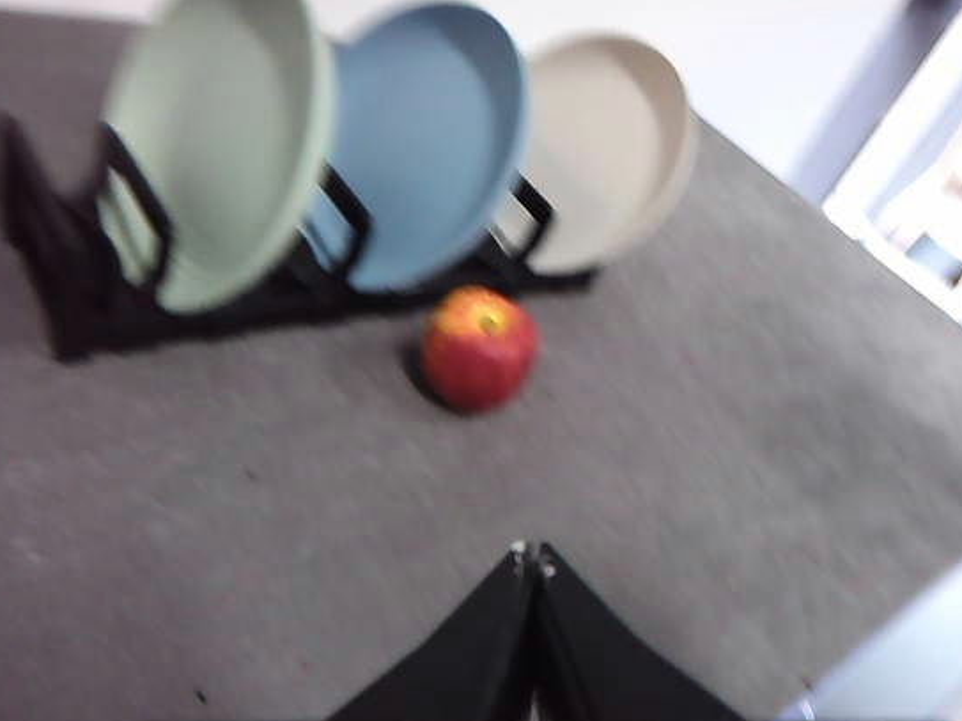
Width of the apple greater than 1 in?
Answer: Yes.
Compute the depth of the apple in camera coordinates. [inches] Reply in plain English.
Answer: The estimated depth of the apple from the camera is 18.6 in.
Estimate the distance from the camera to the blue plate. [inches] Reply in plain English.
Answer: Seen from the camera, the blue plate lies at a depth of 20.8 in.
